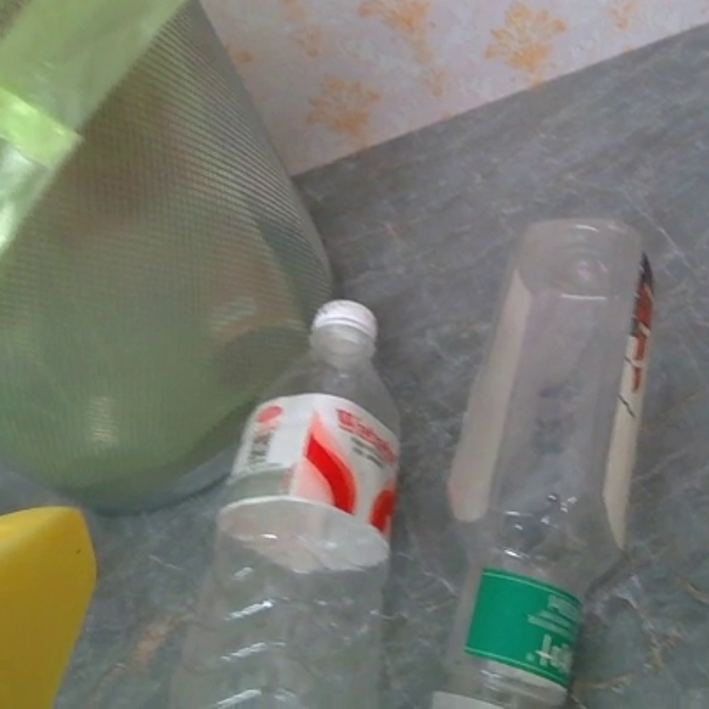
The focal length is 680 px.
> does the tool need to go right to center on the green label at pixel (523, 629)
yep
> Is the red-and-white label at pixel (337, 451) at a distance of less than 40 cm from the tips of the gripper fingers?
yep
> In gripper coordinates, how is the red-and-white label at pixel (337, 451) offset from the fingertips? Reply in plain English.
Using the gripper's own axes, the move from the fingertips to the red-and-white label at pixel (337, 451) is 36 mm left, 105 mm down and 146 mm forward.
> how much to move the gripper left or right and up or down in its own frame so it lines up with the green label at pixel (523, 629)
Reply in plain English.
Aligning the claw with the green label at pixel (523, 629) in the tool frame takes 29 mm right and 118 mm down.
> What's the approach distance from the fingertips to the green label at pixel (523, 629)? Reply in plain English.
The axial distance from the jaws to the green label at pixel (523, 629) is 75 mm.
